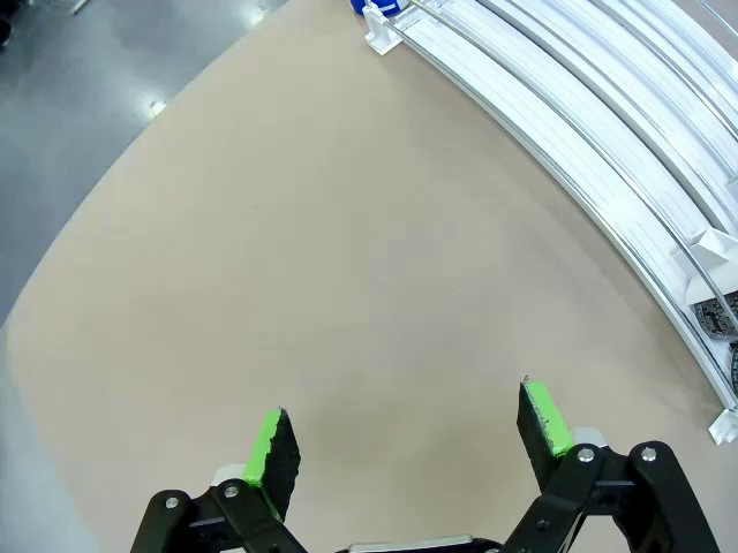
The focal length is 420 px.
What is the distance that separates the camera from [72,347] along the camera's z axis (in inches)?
11.95

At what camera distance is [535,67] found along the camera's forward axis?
0.790ft

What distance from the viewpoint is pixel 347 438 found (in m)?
0.246

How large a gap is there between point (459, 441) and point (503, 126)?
19.8cm

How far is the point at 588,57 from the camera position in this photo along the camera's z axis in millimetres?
234

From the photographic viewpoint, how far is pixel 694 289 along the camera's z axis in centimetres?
19.5

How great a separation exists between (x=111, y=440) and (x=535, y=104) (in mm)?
409

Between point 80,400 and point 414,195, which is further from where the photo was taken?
point 80,400

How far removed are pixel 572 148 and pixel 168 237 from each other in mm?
288

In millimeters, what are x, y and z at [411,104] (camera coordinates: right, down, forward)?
(29, -118, 261)

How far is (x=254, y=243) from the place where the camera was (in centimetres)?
27.3

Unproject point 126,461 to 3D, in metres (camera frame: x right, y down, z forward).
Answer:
(-0.198, 0.148, 0.279)

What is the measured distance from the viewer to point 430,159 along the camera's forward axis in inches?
10.00

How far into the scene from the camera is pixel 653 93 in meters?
0.222

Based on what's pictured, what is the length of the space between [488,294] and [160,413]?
0.807ft

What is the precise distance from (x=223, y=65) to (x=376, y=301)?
0.233 m

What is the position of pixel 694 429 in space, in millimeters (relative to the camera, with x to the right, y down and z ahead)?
(212, 96, 199)

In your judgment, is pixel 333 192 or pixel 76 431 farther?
pixel 76 431

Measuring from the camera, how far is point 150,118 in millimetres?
1419

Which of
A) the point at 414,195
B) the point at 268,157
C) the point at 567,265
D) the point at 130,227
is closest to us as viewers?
the point at 567,265

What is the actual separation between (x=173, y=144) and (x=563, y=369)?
325 mm

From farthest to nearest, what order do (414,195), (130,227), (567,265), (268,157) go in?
(130,227)
(268,157)
(414,195)
(567,265)
